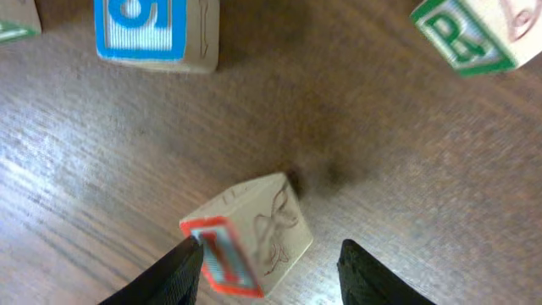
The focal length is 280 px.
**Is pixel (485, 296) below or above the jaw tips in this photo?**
Below

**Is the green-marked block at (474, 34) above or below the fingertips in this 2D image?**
Above

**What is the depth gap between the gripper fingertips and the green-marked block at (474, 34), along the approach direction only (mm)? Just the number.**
12

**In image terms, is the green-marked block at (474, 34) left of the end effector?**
No

